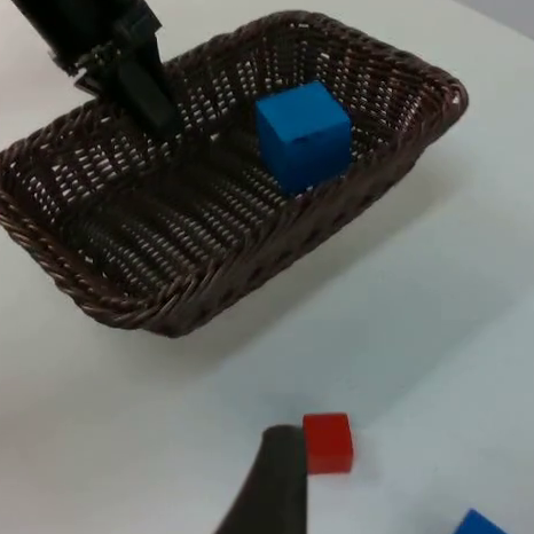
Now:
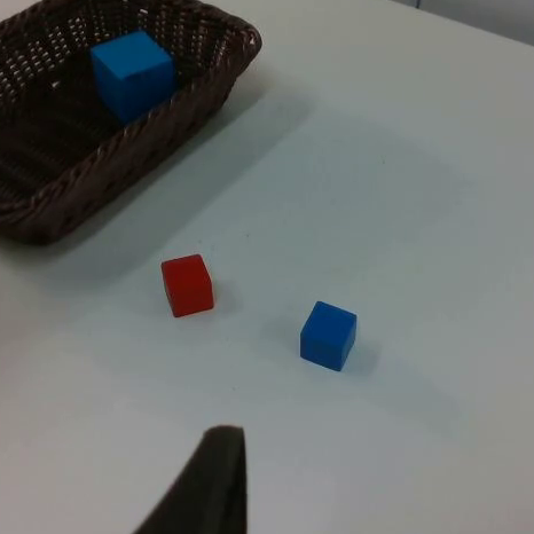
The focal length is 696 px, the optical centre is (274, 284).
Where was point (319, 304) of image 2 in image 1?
[471, 513]
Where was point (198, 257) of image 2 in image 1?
[344, 417]
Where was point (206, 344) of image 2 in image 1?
[331, 519]
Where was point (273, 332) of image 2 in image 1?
[407, 523]
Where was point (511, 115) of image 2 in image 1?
out of view
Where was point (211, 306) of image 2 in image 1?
[348, 470]
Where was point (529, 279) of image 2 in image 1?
out of view
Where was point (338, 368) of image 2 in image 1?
out of view
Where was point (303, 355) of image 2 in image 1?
out of view
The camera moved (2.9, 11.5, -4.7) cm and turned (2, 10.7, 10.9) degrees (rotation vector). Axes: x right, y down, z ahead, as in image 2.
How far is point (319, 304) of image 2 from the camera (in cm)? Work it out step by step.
Match in image 1: (471, 513)
Lens distortion: small
Without the rotation = (471, 513) rotated by (-2, -10.7, -10.9) degrees = (379, 502)
Shift in y = 502 - 304 = 198 px
Pixels from centre = 502 - 284 = 218 px
Depth = (focal length * move down - pixels from centre * move ahead) / shift = (696 * 11.5 - 218 * (-4.7)) / 198 = (8004 - (-1024.6)) / 198 = 9028.6 / 198 = 45.6 cm
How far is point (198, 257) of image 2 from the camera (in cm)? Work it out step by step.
Match in image 1: (344, 417)
Lens distortion: small
Without the rotation = (344, 417) rotated by (-2, -10.7, -10.9) degrees = (241, 438)
Shift in y = 438 - 257 = 181 px
Pixels from centre = 438 - 284 = 154 px
Depth = (focal length * move down - pixels from centre * move ahead) / shift = (696 * 11.5 - 154 * (-4.7)) / 181 = (8004 - (-723.8)) / 181 = 8727.8 / 181 = 48.2 cm
